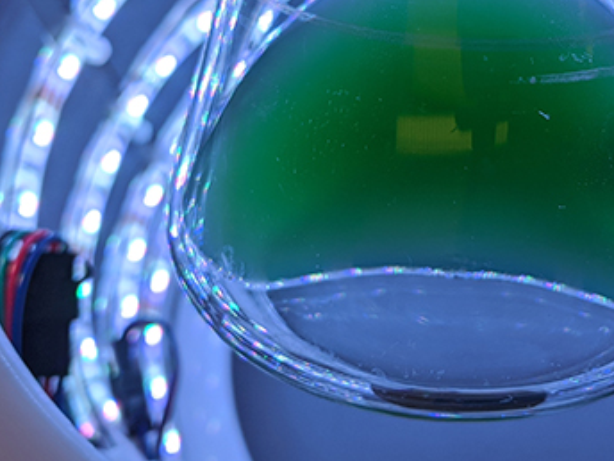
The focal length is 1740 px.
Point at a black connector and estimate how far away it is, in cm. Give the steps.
Position in the image: (49, 313)
Edge pixels: (43, 376), (56, 251)
Apparent span = sqrt((56 - 43)^2 + (376 - 251)^2) = 126 px
Real span: about 2.2 cm
Distance = focal length * real span / apparent span = 1740 * 2.2 / 126 = 30.4 cm
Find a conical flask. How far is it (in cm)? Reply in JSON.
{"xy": [464, 43], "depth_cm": 26.4}
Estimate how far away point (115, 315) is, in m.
0.373
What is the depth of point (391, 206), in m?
0.267
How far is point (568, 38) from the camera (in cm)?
27.4
